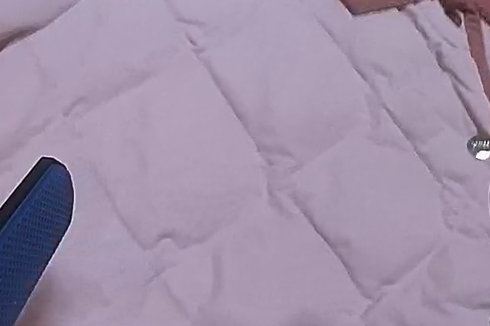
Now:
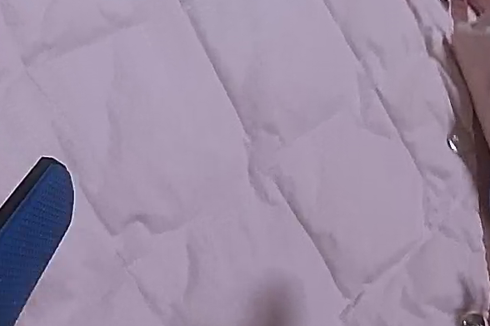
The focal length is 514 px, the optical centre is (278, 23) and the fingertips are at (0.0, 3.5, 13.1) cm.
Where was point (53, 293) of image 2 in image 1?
[90, 300]
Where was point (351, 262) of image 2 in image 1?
[370, 266]
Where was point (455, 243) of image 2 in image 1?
[476, 243]
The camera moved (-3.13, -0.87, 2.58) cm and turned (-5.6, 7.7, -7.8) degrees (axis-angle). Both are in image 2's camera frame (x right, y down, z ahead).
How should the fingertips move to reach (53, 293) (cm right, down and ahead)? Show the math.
In image 1: (90, 300)
Lens distortion: significant, but it mostly cancels in the depth
Without the rotation = (90, 300) rotated by (5.6, -7.7, 7.8) degrees = (-16, 221)
Parallax in y = 221 - 293 = -72 px
Pixels from centre = 221 - 23 = 198 px
Depth = (focal length * move down - pixels from centre * move ahead) / parallax = (514 * (-0.87) - 198 * 2.58) / (-72) = (-447.18 - 510.84) / (-72) = -958.02 / (-72) = 13.3 cm
Right of the camera ~ -7.0 cm
Down from the camera ~ 8.4 cm
Offset = (right, down, depth) - fingertips = (-7.0, 8.4, 13.3) - (0.0, 3.5, 13.1) = (-7.0, 4.9, 0.2) cm
Is that point where the fingertips would close? no
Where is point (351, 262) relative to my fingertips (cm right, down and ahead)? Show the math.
In image 1: (370, 266)
Lens distortion: significant, but it mostly cancels in the depth
Without the rotation = (370, 266) rotated by (5.6, -7.7, 7.8) degrees = (269, 210)
Parallax in x = 269 - 351 = -82 px
Pixels from centre = 269 - 278 = -9 px
Depth = (focal length * move right - pixels from centre * move ahead) / parallax = (514 * (-3.13) - (-9) * 2.58) / (-82) = (-1608.82 - (-23.22)) / (-82) = -1585.6 / (-82) = 19.3 cm
Right of the camera ~ 3.0 cm
Down from the camera ~ 9.8 cm
Offset = (right, down, depth) - fingertips = (3.0, 9.8, 19.3) - (0.0, 3.5, 13.1) = (3.0, 6.3, 6.2) cm
Is that point where the fingertips would close? no
